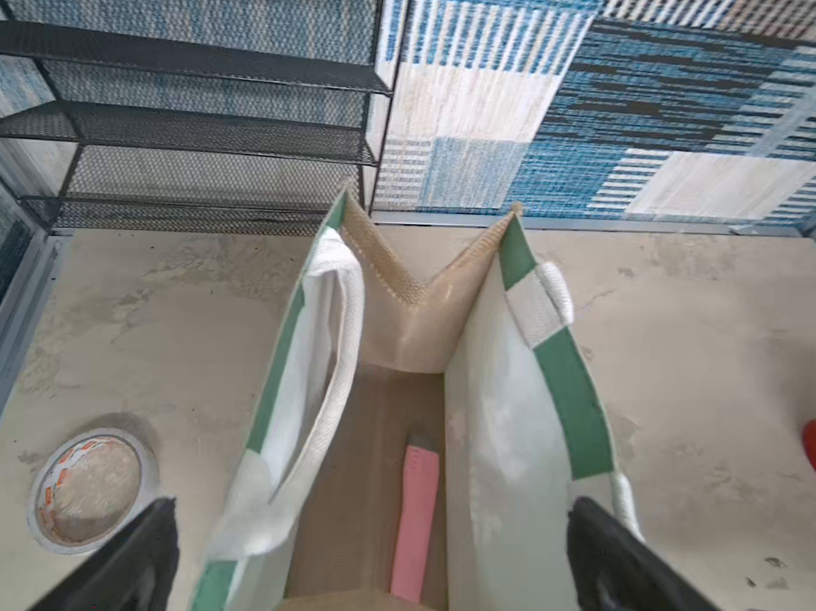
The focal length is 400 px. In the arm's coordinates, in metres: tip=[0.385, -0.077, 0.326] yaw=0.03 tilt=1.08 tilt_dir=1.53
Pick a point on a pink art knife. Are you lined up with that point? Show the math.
Pink art knife: at (415, 529)
Going straight down, the gripper lands at: (330, 564)
Error right in the image: about 0.075 m
Error up in the image: about 0.026 m
Image right, in the arm's axes = (cos(yaw), sin(yaw)) = (cos(0.03), sin(0.03)) = (1.000, 0.030)
Image up, in the arm's axes = (-sin(yaw), cos(yaw)) = (-0.030, 1.000)
Move = error right * image right + error up * image up = 0.075 * (1.000, 0.030) + 0.026 * (-0.030, 1.000) = (0.074, 0.028) m
New position = tip + move = (0.385, -0.077) + (0.074, 0.028) = (0.459, -0.049) m
Length of the move = sqrt(0.074^2 + 0.028^2) = 0.079 m
Lined up (within 0.02 m)? 0.079 >= 0.02, so no
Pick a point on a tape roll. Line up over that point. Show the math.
Tape roll: at (90, 486)
Going straight down, the gripper lands at: (330, 564)
Error right in the image: about -0.214 m
Error up in the image: about 0.053 m
Image right, in the arm's axes = (cos(yaw), sin(yaw)) = (cos(0.03), sin(0.03)) = (1.000, 0.030)
Image up, in the arm's axes = (-sin(yaw), cos(yaw)) = (-0.030, 1.000)
Move = error right * image right + error up * image up = -0.214 * (1.000, 0.030) + 0.053 * (-0.030, 1.000) = (-0.216, 0.047) m
New position = tip + move = (0.385, -0.077) + (-0.216, 0.047) = (0.169, -0.030) m
Length of the move = sqrt((-0.216)^2 + 0.047^2) = 0.221 m
Lined up before the move (within 0.02 m)? 0.221 >= 0.02, so no
